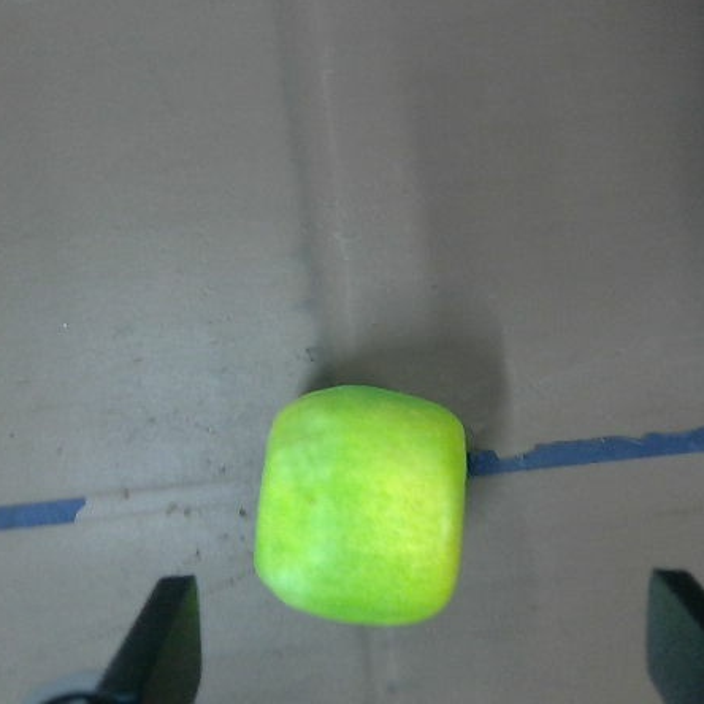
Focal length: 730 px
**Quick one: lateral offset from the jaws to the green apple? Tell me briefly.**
For the green apple: 1.4 centimetres left.

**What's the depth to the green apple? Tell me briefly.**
Roughly 22.5 centimetres from the viewpoint.

